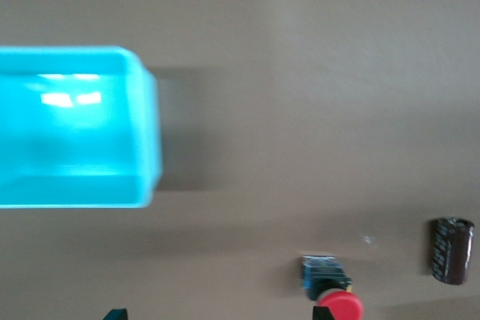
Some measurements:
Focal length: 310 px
1. Say someone nudges the cyan box @ [63, 130] straight away from the middle of the picture. Would it slide left or right?
A. right
B. left
B
2. To set a sponge in the opposite half of the image from the cyan box @ [63, 130], should the robot put it in the left or right half?
A. left
B. right
B
